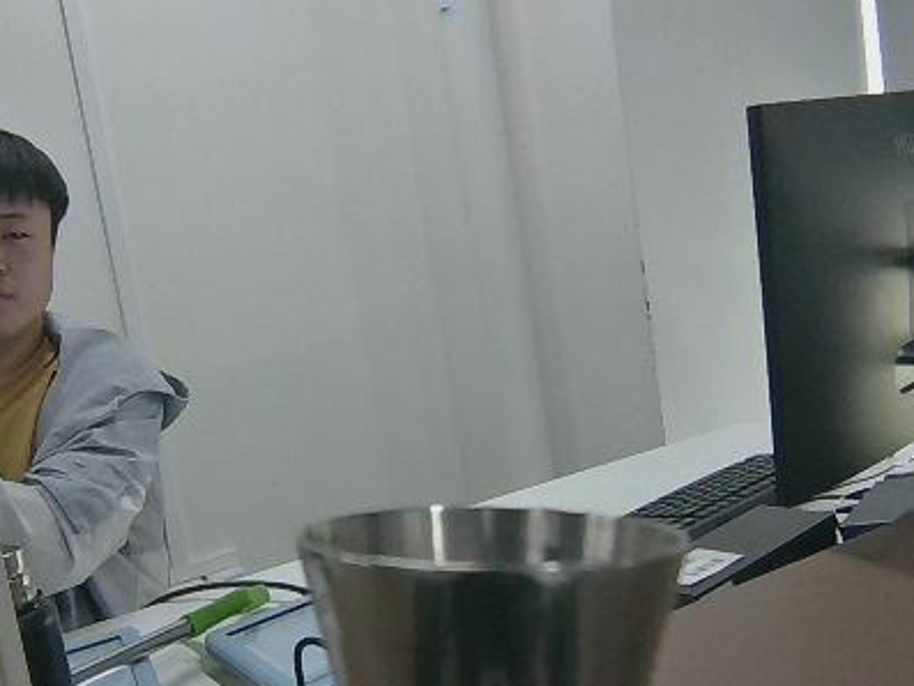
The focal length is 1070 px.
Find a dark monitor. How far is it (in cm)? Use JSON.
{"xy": [869, 180], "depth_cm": 92.2}
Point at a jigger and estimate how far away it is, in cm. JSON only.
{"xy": [489, 634], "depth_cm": 11.2}
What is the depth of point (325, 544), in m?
0.134
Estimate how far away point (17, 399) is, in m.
1.379
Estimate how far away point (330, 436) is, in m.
2.733
